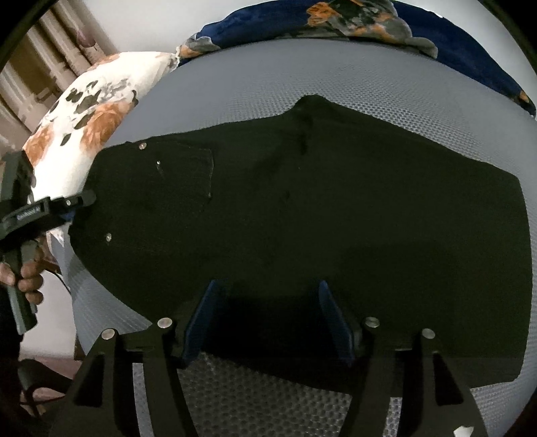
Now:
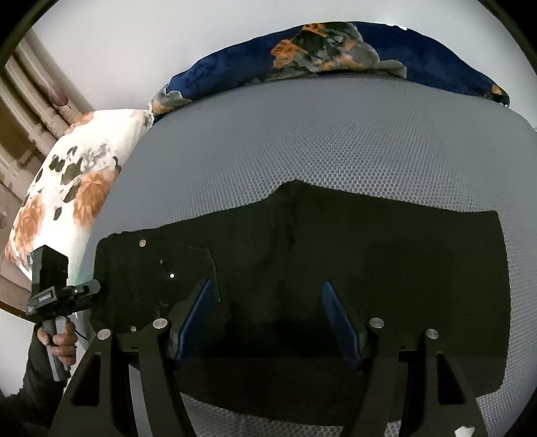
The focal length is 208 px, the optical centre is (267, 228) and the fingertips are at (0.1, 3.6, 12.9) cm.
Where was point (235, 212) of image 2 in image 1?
[247, 124]
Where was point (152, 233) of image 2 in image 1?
[156, 139]
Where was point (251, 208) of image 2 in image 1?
[264, 120]
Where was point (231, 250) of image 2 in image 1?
[235, 151]
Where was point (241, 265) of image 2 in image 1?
[243, 164]
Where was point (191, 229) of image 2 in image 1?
[197, 134]
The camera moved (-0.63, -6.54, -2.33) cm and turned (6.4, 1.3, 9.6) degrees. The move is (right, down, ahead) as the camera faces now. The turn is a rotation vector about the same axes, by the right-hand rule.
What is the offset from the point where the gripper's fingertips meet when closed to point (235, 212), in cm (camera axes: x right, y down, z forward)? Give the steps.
Same point in image 1: (247, 124)
Lens distortion: too large to triangulate
Depth ≈ 22.9 cm
Right of the camera = (x - centre x) * depth / focal length = (235 - 267) * 22.9 / 208 = -3.5 cm
Down from the camera = (y - centre y) * depth / focal length = (212 - 228) * 22.9 / 208 = -1.8 cm
Offset = (right, down, depth) - fingertips = (-3.5, -1.8, 22.9) - (0.1, 3.6, 12.9) = (-3.6, -5.4, 10.0) cm
Is that point where the fingertips would close? no
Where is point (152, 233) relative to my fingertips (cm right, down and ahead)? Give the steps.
Same point in image 1: (156, 139)
Lens distortion: too large to triangulate
Depth ≈ 23.4 cm
Right of the camera ≈ -14.6 cm
Down from the camera ≈ 0.5 cm
Offset = (right, down, depth) - fingertips = (-14.6, 0.5, 23.4) - (0.1, 3.6, 12.9) = (-14.7, -3.1, 10.5) cm
Is that point where the fingertips would close? no
